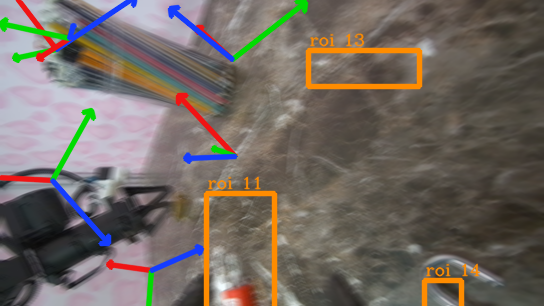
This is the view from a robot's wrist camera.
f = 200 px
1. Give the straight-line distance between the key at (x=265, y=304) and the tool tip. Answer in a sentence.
The straight-line distance between the gripper tips and the key at (x=265, y=304) is 6.6 inches.
